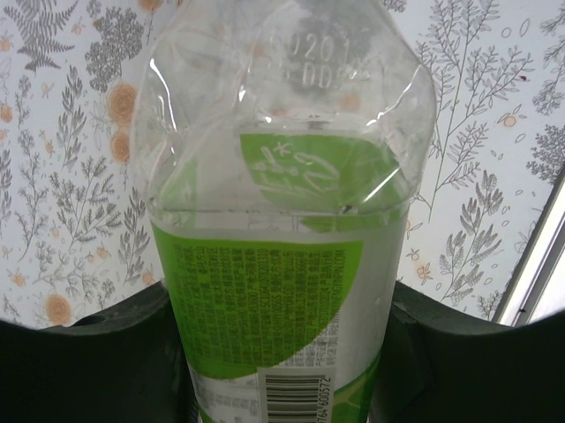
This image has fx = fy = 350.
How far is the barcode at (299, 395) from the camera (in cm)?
8.2
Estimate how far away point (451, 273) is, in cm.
28.1
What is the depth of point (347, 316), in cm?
7.1
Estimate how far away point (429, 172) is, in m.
0.274
